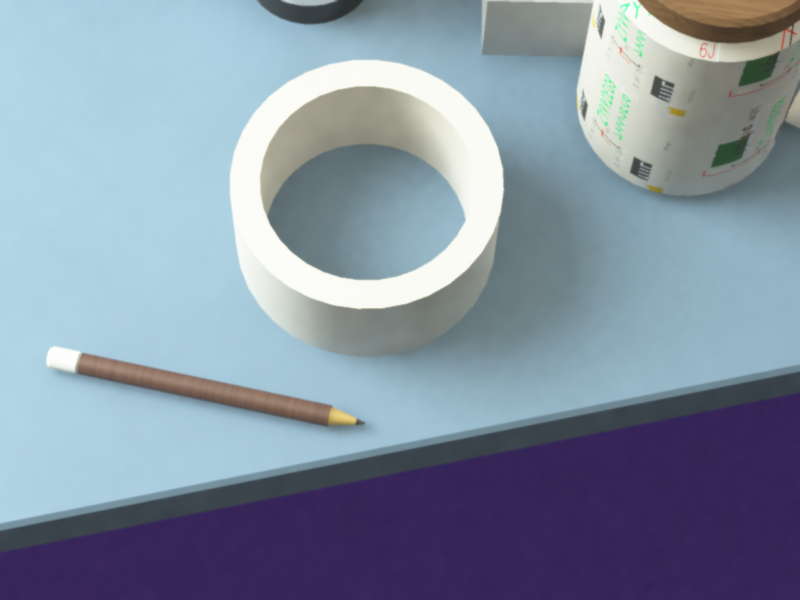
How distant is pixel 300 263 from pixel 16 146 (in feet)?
0.451

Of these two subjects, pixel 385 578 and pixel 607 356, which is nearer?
pixel 607 356

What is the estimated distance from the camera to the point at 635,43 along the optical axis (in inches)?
30.35

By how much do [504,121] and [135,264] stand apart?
15.0 cm

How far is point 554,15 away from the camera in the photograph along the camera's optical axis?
85.4cm

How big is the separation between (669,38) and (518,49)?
129 millimetres

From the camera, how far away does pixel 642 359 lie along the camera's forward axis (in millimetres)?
838

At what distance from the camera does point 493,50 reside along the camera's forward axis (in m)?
0.880

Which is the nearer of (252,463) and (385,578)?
(252,463)

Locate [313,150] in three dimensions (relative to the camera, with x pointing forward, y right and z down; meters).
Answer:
(0.860, -0.033, -0.056)

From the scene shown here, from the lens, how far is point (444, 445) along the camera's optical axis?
2.725 feet

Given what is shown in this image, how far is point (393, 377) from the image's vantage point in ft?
2.735

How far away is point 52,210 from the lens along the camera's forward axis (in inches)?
33.70

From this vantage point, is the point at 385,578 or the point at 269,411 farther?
the point at 385,578

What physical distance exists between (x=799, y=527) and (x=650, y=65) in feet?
2.657

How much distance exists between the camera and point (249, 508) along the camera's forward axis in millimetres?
1528

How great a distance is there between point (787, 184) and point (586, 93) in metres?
0.087

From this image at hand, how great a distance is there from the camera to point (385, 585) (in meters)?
1.510

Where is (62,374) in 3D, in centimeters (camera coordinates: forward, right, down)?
(83.2, -12.3, 2.7)

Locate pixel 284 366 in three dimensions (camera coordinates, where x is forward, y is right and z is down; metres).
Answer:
(0.834, -0.042, 0.024)
